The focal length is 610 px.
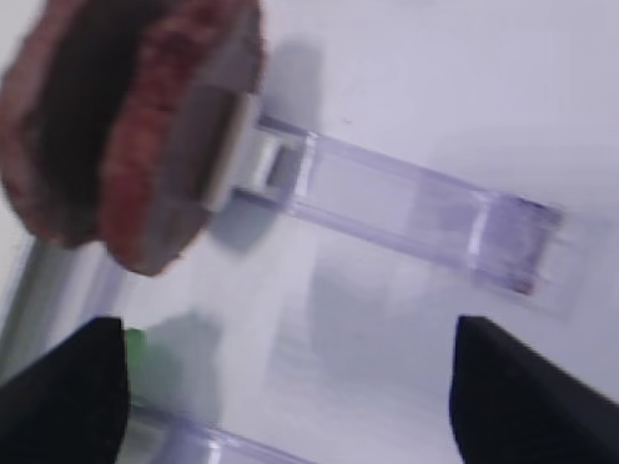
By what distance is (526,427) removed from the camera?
0.299ft

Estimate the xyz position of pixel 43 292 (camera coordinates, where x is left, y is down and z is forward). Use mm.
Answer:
(109, 25, 248)

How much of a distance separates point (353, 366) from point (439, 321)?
38mm

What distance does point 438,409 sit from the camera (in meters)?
0.240

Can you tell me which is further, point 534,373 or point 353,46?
point 353,46

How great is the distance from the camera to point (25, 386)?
0.292ft

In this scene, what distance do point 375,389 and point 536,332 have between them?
0.065 m

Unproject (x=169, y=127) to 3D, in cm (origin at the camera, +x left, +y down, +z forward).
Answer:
(3.5, -2.6, 14.9)

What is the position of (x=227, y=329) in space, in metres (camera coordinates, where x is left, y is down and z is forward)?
(0.033, 0.040, 0.245)

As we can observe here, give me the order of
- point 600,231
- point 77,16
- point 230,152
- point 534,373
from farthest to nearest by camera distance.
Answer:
point 600,231, point 230,152, point 77,16, point 534,373

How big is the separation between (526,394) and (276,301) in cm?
15.9

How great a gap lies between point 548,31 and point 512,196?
2.44 inches

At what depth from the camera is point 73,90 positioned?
156mm

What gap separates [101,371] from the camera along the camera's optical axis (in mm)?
105

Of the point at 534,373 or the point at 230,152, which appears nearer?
the point at 534,373

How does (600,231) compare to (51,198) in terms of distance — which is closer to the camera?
(51,198)

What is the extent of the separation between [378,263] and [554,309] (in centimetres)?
6.8

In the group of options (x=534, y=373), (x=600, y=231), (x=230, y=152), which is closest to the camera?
(x=534, y=373)

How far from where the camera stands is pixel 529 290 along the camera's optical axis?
0.235 metres

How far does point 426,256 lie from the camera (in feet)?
0.778

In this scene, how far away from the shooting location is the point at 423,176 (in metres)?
0.236

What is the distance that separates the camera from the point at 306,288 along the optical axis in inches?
9.51

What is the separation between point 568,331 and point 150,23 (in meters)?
0.183
